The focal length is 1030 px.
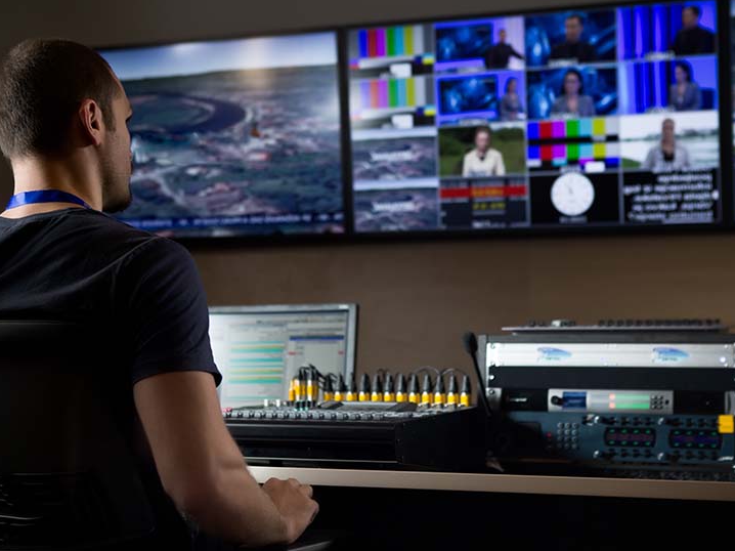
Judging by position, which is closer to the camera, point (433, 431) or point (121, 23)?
point (433, 431)

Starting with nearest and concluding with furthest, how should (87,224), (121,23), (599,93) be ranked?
(87,224) → (599,93) → (121,23)

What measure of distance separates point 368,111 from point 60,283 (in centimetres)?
212

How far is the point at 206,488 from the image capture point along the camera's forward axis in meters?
1.20

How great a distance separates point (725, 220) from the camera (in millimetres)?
2966

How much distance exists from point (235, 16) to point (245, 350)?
134 centimetres

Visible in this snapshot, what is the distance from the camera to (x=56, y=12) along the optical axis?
3667mm

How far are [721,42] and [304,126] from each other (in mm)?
1289

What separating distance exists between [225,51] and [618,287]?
1.49 meters

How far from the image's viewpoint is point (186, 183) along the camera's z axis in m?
3.43

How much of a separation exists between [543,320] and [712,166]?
67cm

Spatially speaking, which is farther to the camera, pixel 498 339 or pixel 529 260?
pixel 529 260

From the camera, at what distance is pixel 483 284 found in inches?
127

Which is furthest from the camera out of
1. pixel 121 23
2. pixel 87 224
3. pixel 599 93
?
pixel 121 23

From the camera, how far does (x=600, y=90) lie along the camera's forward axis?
3.05 m

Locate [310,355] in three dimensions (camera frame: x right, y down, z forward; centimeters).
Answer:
(-14, 20, 262)

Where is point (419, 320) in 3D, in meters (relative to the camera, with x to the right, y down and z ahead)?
(0.17, 0.14, 3.28)

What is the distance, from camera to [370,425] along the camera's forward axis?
1.95 meters

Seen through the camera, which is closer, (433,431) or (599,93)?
(433,431)

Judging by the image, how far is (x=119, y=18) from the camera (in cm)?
360

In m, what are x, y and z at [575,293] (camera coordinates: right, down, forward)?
(0.64, 0.05, 3.13)

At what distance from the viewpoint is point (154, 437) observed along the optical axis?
3.91 feet

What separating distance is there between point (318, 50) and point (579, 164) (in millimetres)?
921
